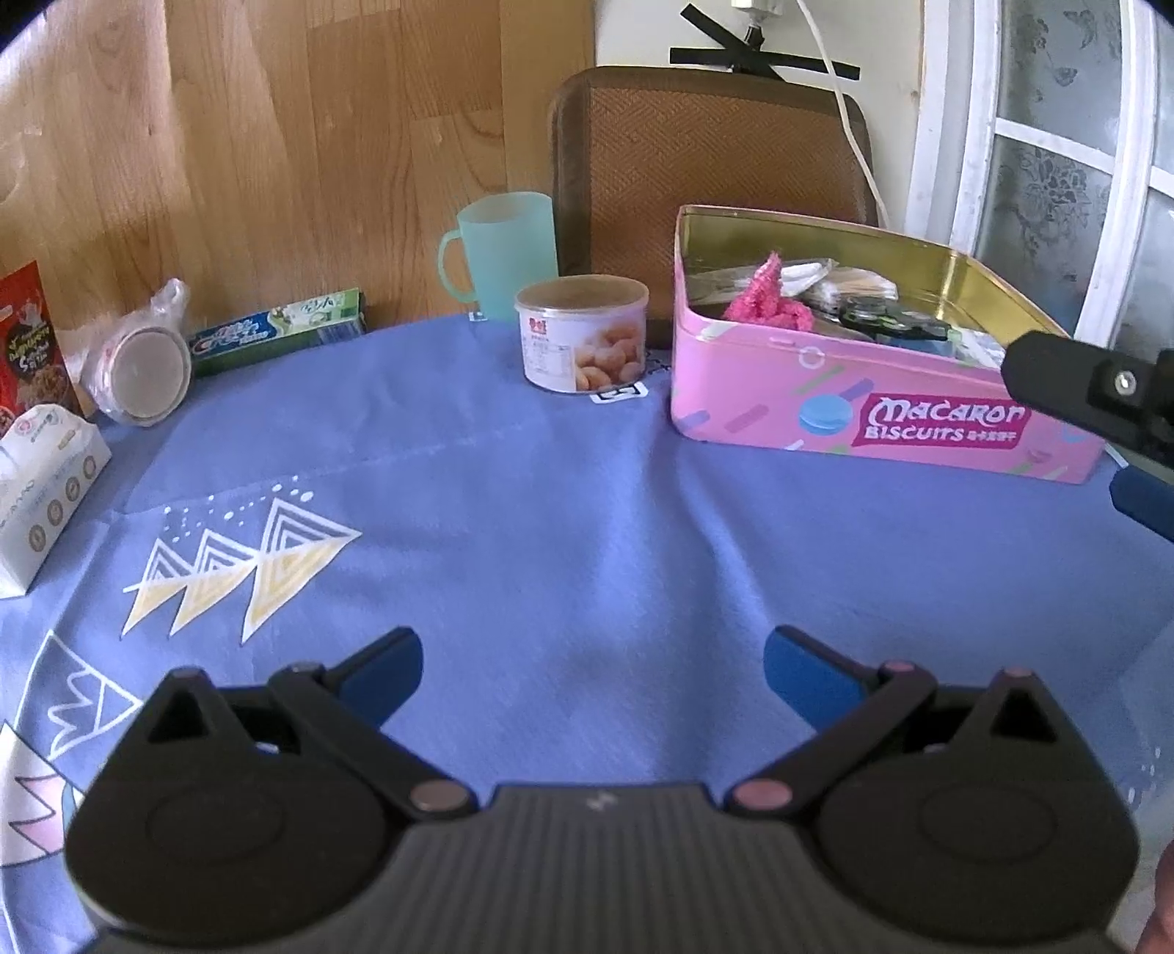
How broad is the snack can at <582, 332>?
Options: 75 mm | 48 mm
75 mm
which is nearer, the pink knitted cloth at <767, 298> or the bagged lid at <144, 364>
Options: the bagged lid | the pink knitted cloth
the pink knitted cloth
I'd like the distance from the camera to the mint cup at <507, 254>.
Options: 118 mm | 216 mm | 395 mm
395 mm
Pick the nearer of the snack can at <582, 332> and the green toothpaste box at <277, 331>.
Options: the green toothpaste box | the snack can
the snack can
